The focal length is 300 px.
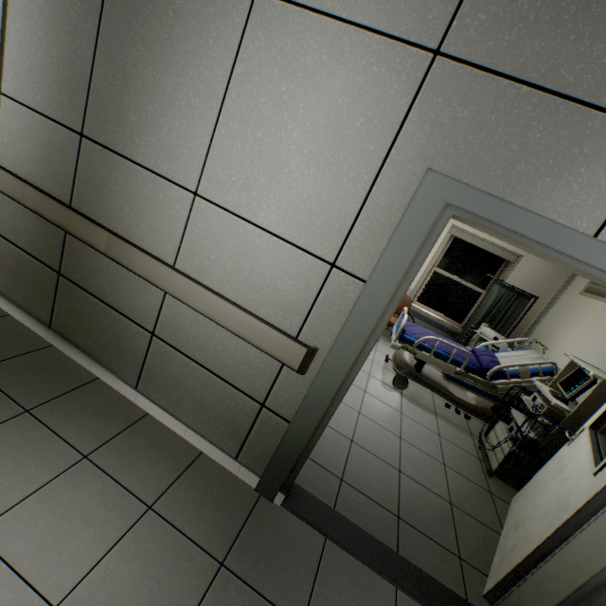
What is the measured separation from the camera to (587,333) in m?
4.18

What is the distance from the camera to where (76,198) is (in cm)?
207

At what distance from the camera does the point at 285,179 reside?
1.59m

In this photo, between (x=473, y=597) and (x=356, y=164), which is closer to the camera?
(x=356, y=164)

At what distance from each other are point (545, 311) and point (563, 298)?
0.34 meters

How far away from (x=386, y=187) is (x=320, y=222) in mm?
363

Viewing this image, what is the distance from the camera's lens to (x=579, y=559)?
1598 millimetres

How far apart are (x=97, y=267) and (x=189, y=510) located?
1708mm

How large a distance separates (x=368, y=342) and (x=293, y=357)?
1.43 feet

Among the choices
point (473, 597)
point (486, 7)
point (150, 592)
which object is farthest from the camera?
point (473, 597)

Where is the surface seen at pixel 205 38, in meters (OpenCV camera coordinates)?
(-0.50, -1.37, 1.57)

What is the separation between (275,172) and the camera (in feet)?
5.25

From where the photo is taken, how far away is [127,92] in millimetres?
1779

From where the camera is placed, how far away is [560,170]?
4.04 ft

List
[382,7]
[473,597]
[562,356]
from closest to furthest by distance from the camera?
[382,7] → [473,597] → [562,356]

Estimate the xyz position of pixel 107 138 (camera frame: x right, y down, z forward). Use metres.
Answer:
(-1.22, -1.02, 1.89)

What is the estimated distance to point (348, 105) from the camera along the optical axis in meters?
1.42

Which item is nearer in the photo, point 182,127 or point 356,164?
point 356,164

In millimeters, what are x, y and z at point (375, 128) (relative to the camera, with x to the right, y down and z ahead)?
(337, -813, 1410)

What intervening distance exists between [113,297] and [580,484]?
132 inches

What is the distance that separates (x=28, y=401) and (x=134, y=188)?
1.53 meters

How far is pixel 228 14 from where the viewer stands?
1.51 meters

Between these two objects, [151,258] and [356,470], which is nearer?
[151,258]
